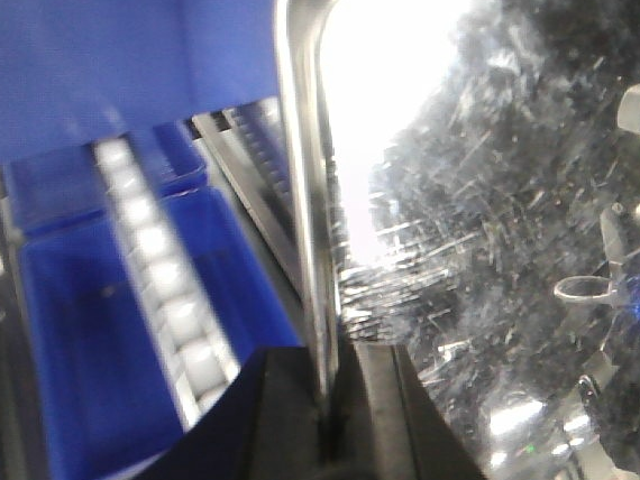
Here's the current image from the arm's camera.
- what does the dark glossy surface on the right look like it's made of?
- polished stone, like granite
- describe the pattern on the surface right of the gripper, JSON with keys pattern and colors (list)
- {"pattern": "speckled", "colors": ["black", "grey", "white"]}
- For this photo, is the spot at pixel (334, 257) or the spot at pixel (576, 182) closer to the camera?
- the spot at pixel (334, 257)
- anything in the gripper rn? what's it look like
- a long, thin, shiny curved piece
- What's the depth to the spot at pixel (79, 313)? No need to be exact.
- 86 centimeters
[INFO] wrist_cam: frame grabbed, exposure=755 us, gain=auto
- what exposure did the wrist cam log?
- 755 us
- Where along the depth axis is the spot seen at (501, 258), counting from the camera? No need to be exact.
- 19 centimeters
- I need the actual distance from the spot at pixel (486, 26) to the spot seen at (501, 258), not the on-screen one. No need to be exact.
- 8 centimeters
